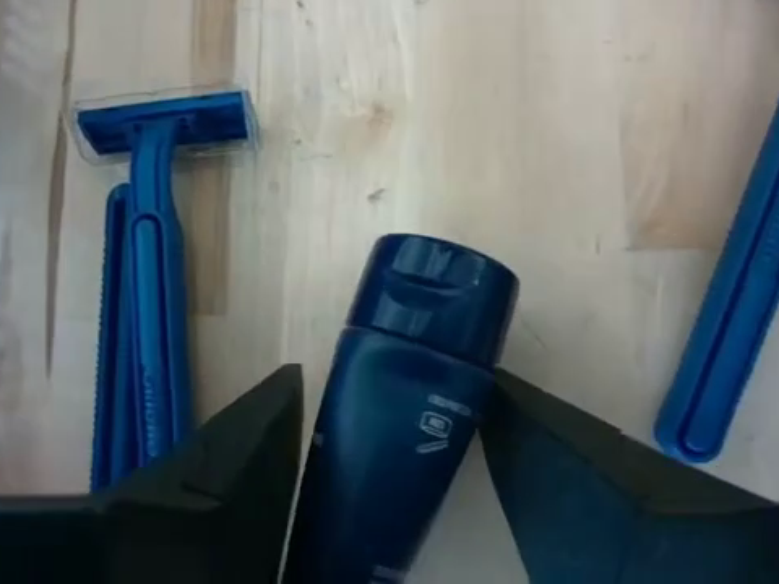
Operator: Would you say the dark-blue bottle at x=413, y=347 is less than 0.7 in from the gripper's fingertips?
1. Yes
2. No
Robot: 2. No
